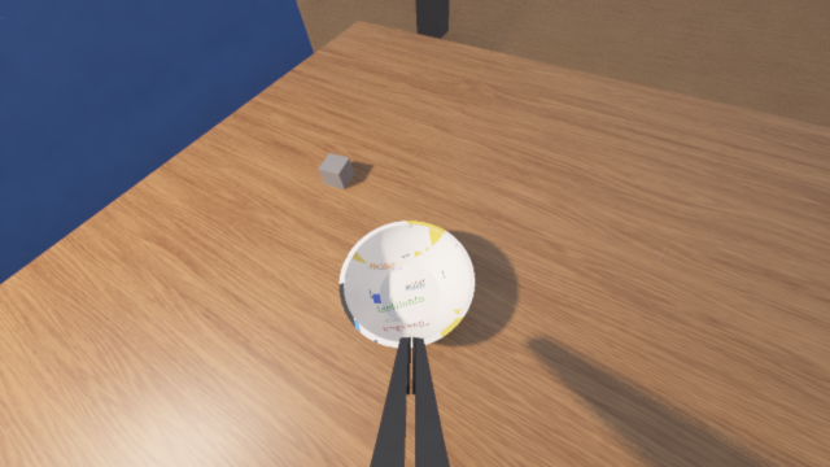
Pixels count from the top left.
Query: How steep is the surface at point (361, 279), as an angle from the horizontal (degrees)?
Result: 54 deg.
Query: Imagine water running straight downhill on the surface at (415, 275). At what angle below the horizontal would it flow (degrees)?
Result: 0 deg.
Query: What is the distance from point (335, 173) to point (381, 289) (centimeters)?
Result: 13.2 cm.
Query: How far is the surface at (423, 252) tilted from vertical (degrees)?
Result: 41 deg.
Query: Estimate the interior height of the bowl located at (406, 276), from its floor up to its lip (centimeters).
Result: 3.2 cm.
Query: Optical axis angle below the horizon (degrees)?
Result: 58 deg.
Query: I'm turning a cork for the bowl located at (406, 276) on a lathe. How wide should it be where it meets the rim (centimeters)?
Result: 9.3 cm.
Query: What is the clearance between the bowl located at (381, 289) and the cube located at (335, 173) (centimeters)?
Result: 9.2 cm.
